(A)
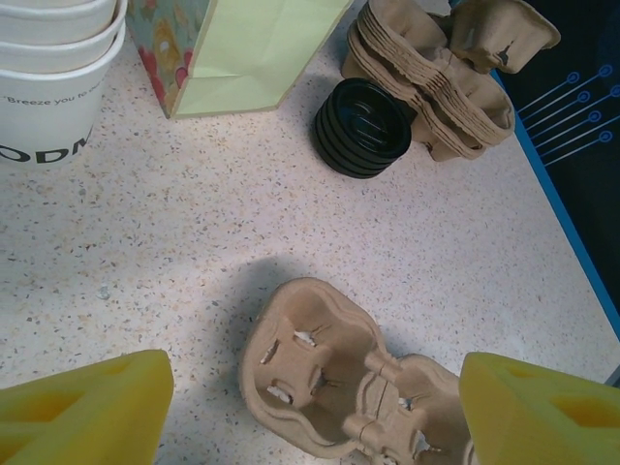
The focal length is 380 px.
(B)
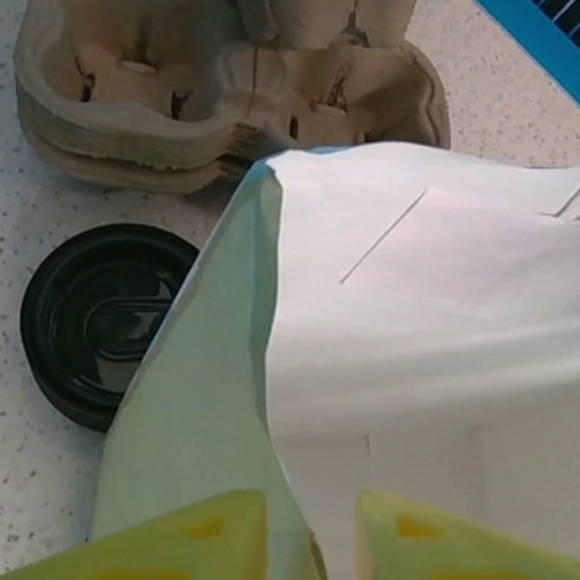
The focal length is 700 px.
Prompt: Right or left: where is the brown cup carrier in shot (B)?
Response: left

